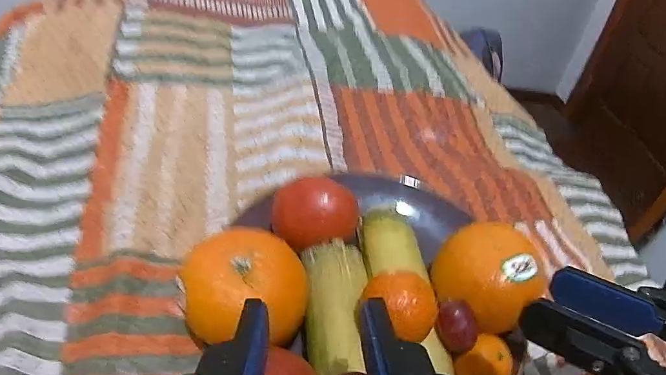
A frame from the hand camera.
Set the gripper width for the tomato @ (314, 211): how wide is it in cm?
About 4.9 centimeters across.

In this picture, how far from the camera is the sticker @ (522, 266) in cm?
It's roughly 18.4 centimeters from the lens.

Is the dark round plate @ (432, 217) nearer the camera than the tomato @ (314, 211), or is it the reverse?
The tomato is nearer.

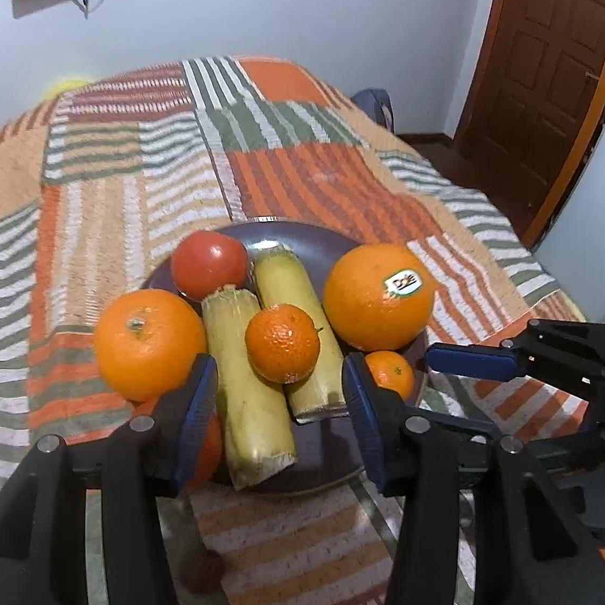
In this picture, how far from the camera is the dark round plate @ (329, 457) in cm?
It's roughly 15.7 centimeters from the lens.

Is the tomato @ (210, 260) nearer the camera than the striped bedspread @ (56, 217), or is it the reverse?
The tomato is nearer.

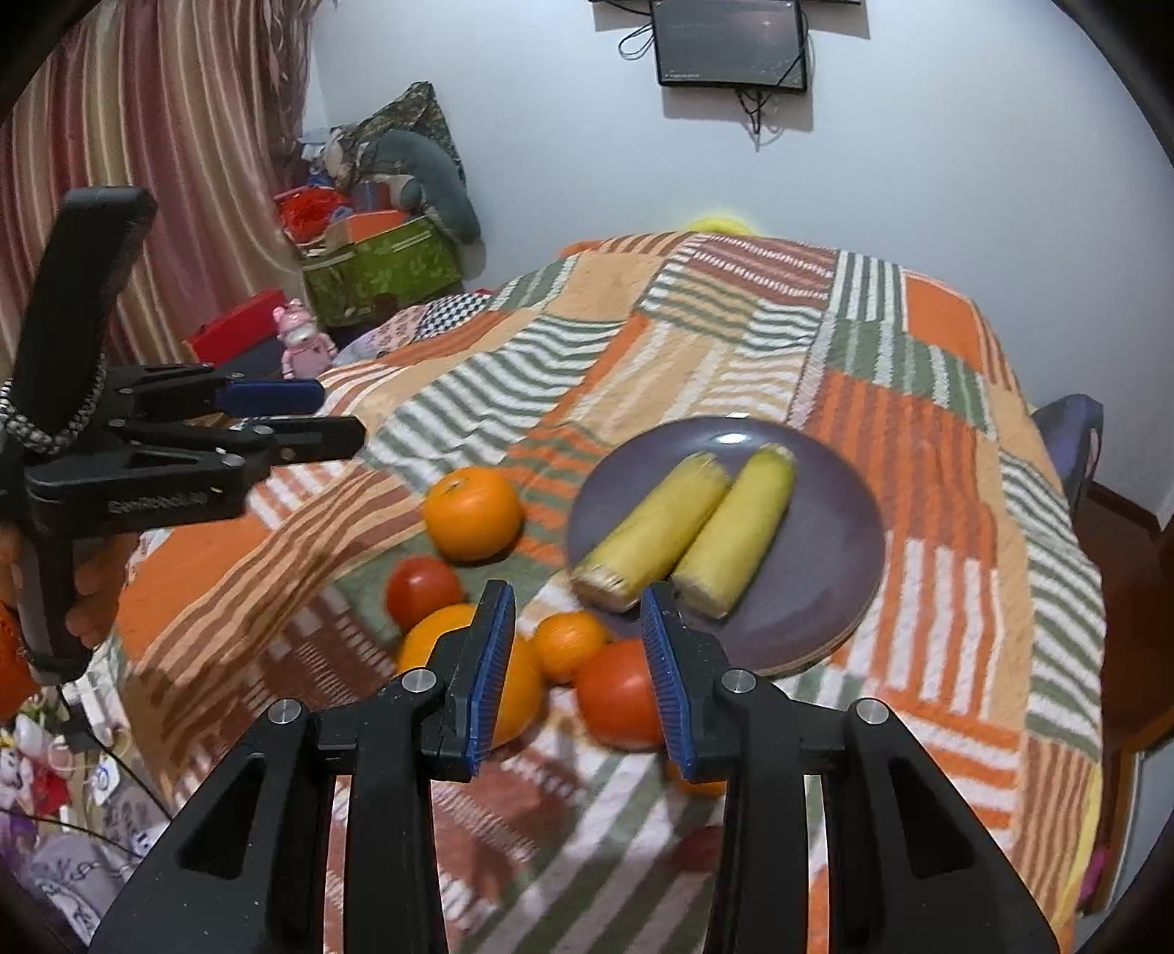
In this picture, how far from the camera is the tomato @ (422, 584) in cm?
It's roughly 22.7 centimeters from the lens.

Is the purple plate @ (817, 581) nearer the camera than the large orange @ (470, 508), or is it the reverse?
The purple plate is nearer.

